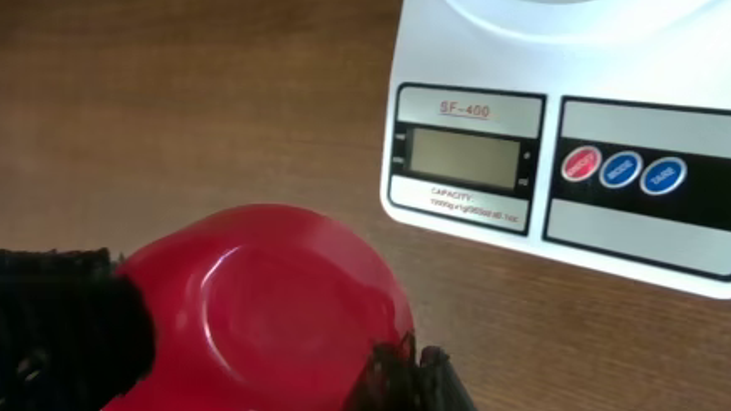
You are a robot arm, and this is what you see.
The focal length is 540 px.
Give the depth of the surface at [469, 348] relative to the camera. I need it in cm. 24.2
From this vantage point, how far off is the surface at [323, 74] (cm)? 29.4
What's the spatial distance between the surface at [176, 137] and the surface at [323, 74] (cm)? 12.8
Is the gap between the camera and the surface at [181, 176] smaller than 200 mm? no
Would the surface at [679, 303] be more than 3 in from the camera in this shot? yes
